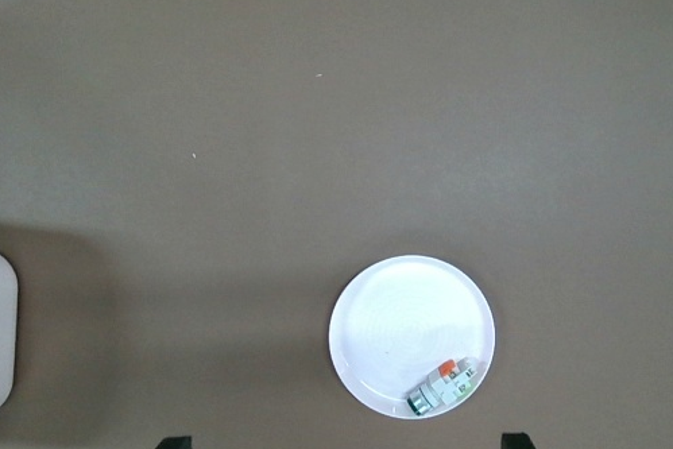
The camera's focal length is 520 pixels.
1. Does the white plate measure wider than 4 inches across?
Yes
